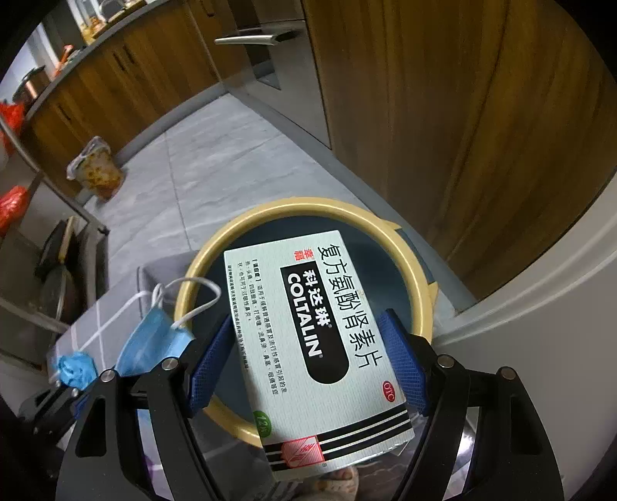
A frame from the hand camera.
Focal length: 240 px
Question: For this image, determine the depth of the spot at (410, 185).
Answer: 34.0 centimeters.

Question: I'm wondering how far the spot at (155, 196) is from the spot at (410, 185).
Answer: 89.6 centimeters.

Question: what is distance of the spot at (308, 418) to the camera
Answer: 8.7 centimeters.

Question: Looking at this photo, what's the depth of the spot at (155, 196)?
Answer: 78.2 centimeters.

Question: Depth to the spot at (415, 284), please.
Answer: 19.7 centimeters.

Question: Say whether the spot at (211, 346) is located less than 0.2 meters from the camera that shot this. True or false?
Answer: True.

